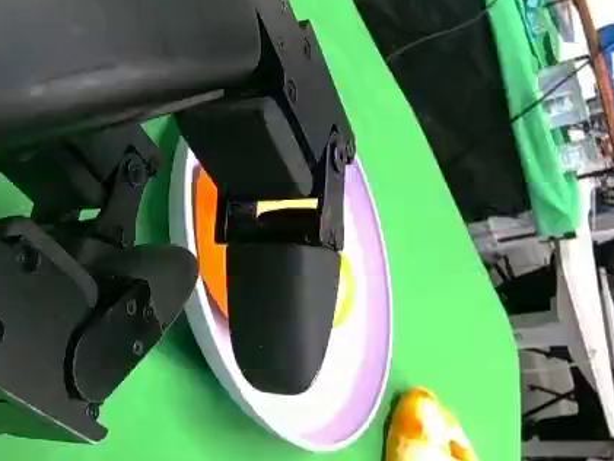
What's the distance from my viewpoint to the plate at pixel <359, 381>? approx. 33.2 cm
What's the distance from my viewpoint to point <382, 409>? approx. 38.2 cm
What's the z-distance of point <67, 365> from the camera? approx. 9.0 cm
